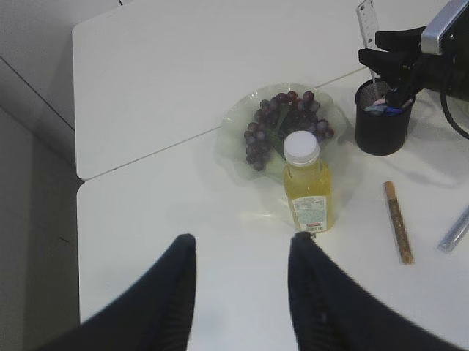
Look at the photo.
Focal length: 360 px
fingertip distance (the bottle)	32.5 centimetres.
